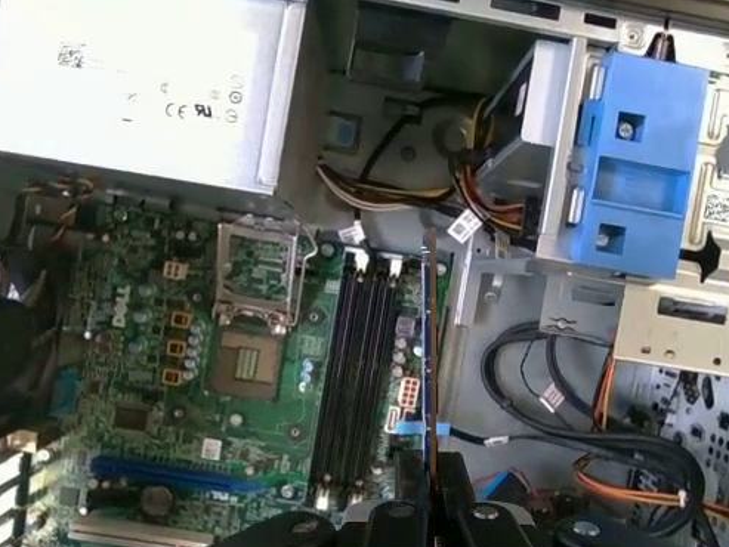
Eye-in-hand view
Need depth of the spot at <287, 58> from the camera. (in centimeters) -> It's about 23 cm away.
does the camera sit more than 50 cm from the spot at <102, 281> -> No.
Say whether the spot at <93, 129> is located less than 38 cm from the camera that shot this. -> Yes.
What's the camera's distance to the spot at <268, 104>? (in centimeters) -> Around 23 cm.
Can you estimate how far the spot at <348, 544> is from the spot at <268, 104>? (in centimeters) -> It comes to 17 cm.
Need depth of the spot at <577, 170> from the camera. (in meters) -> Roughly 0.23 m.
